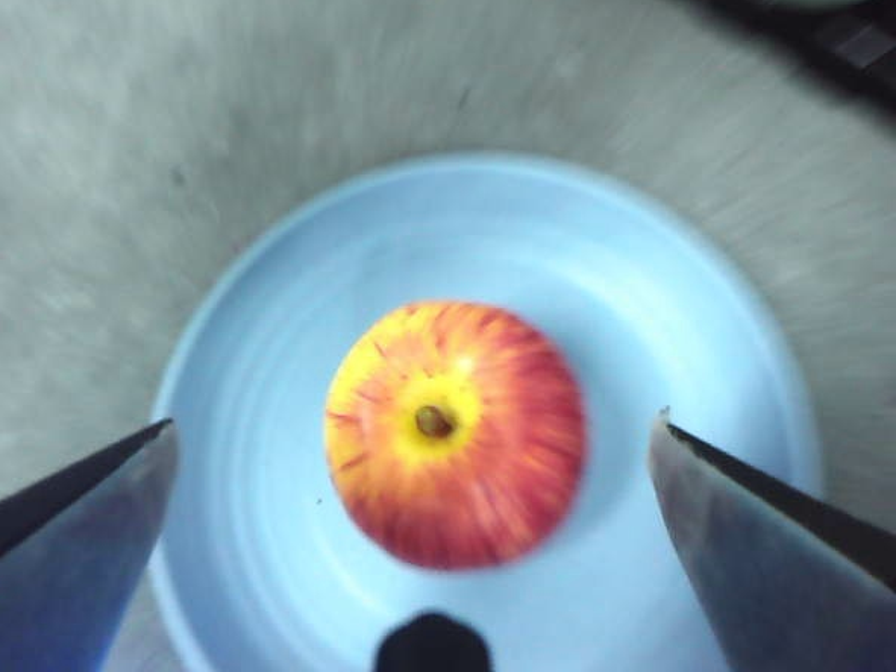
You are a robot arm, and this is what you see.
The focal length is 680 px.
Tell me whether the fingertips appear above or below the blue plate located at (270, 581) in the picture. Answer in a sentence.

In the picture, the fingertips are above the blue plate located at (270, 581).

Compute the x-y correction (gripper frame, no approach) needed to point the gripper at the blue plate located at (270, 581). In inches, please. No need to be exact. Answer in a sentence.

In the gripper's own frame, pointing the fingers straight at the blue plate located at (270, 581) calls for a shift of 2 inches to the left and 4 inches down.

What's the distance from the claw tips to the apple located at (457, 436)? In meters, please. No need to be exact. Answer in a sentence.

The Euclidean distance from the gripper fingertips to the apple located at (457, 436) is 0.04 meters.

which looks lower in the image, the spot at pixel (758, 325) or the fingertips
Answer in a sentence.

In the image, the fingertips appear lower than the spot at pixel (758, 325).

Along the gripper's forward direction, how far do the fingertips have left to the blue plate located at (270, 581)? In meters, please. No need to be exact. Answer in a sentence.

In the gripper's forward direction, the gap from the tips to the blue plate located at (270, 581) measures 0.06 meters.

